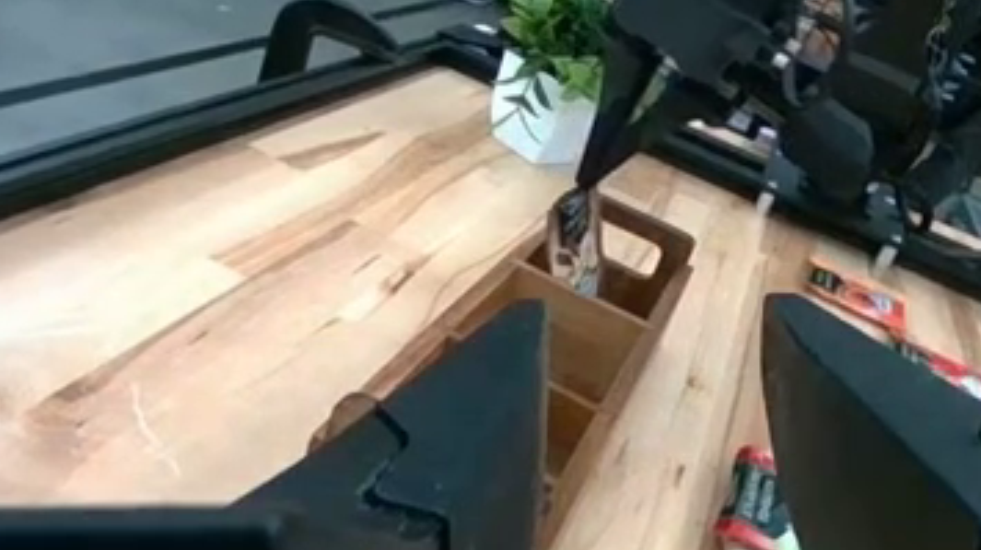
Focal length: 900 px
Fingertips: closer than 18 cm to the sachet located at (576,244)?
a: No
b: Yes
a
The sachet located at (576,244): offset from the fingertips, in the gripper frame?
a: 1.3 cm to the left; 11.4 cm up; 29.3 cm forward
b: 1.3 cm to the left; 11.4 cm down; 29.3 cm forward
b
